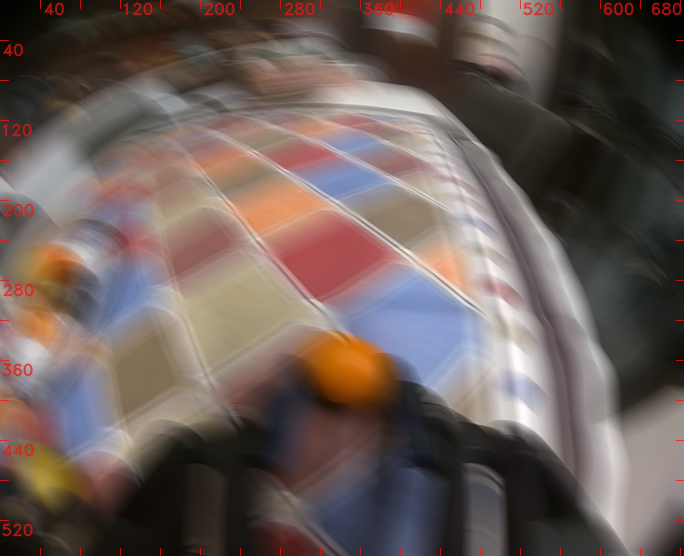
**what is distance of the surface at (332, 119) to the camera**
38.4 cm

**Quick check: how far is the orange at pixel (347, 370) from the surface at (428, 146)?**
33.7 cm

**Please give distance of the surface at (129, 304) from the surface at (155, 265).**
4.0 cm

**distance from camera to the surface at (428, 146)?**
31.4 cm

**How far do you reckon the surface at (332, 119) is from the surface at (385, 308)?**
39.1 cm

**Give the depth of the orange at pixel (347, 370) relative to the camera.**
10.2 cm

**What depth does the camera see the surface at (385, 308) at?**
15.2 cm

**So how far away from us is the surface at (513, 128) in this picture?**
32.7 cm

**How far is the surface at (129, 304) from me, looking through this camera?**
14.8 cm

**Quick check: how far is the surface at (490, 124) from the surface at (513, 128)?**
6.8 cm

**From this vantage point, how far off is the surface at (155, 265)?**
17.2 cm

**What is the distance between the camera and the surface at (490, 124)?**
38.1 cm

